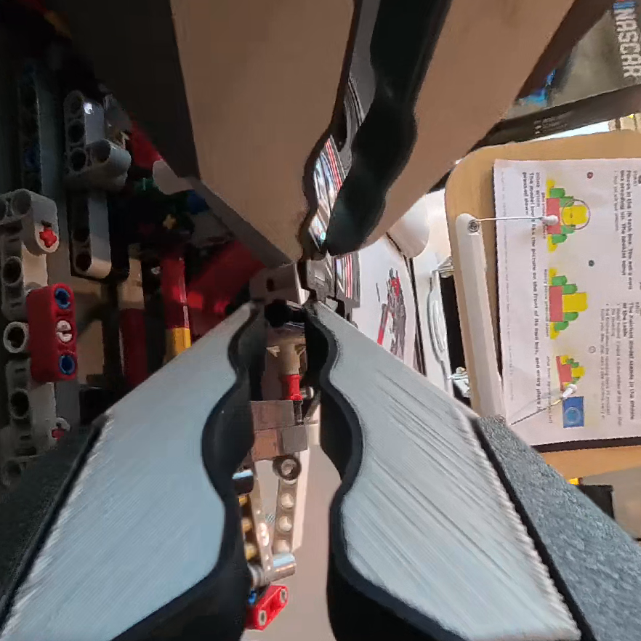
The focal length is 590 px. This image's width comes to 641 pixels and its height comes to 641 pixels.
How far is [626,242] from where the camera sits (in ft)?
2.024

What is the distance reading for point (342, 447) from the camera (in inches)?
4.07

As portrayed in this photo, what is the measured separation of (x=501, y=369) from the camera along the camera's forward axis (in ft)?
1.918

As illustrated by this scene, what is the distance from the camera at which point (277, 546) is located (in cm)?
18.1

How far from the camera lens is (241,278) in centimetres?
17.2

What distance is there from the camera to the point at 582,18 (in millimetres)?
104

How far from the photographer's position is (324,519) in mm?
316
